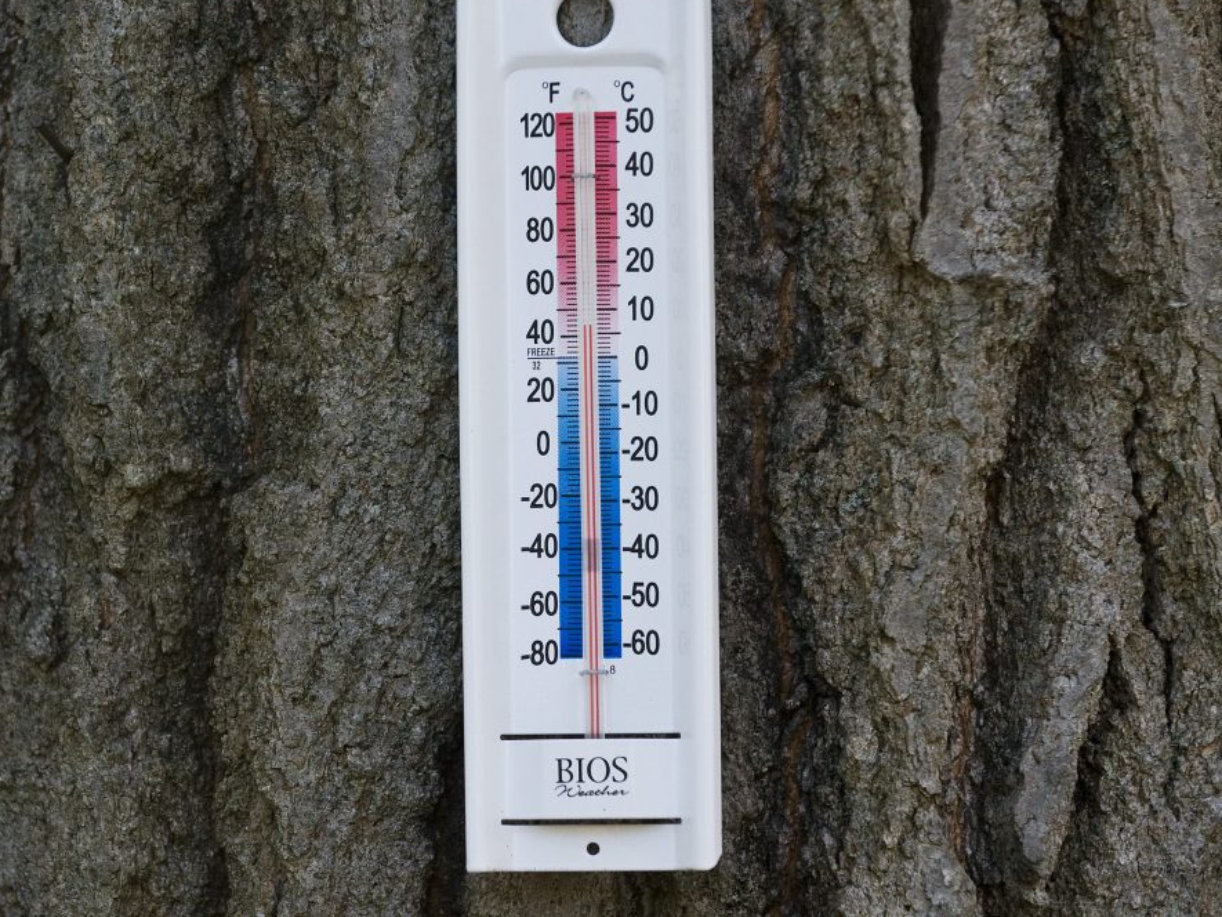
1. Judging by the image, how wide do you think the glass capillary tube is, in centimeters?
0.4 cm wide.
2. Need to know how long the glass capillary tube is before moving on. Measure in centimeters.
I'd guess 15.5 cm.
